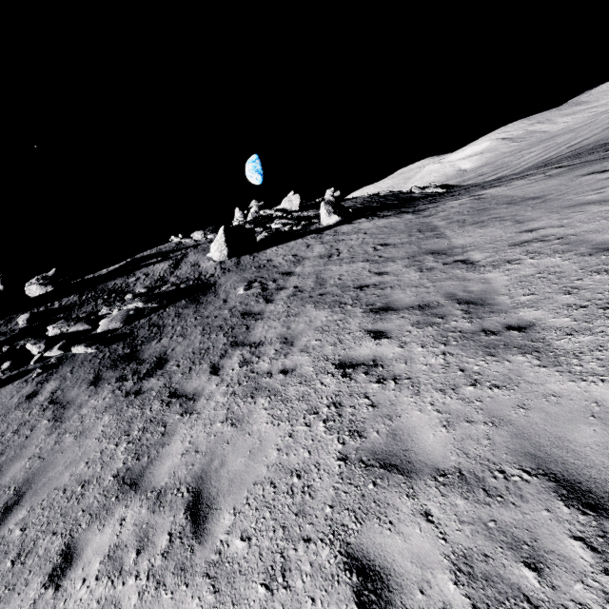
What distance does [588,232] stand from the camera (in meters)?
6.65

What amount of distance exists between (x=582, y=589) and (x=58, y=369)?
1288 cm

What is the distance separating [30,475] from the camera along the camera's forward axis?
234 inches

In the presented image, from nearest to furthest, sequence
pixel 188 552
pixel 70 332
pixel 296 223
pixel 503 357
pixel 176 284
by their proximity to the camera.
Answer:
pixel 188 552 → pixel 503 357 → pixel 70 332 → pixel 176 284 → pixel 296 223

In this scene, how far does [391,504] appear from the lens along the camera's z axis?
9.92 feet

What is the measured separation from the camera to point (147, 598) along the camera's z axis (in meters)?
3.15

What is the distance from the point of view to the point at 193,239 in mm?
25266

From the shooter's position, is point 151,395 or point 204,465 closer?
point 204,465

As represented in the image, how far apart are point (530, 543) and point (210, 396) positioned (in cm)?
562

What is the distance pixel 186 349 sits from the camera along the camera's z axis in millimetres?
9242

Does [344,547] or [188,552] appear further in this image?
[188,552]

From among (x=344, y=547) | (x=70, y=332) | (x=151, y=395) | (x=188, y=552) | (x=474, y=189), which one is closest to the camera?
(x=344, y=547)

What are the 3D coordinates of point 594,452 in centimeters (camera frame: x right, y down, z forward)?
(262, 134, 276)

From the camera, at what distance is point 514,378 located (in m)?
3.87

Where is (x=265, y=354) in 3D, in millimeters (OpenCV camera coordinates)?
(-928, 1204, 7336)

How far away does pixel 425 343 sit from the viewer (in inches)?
207

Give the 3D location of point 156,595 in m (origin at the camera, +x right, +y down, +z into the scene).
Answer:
(-1.53, 3.00, 3.14)

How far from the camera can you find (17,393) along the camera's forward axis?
9336 mm

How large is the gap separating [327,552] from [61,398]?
29.4 ft

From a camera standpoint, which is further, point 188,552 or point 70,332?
point 70,332

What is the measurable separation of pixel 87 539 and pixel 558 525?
5.55 m

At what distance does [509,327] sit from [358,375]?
252 centimetres

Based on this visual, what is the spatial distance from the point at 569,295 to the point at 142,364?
10.3 metres
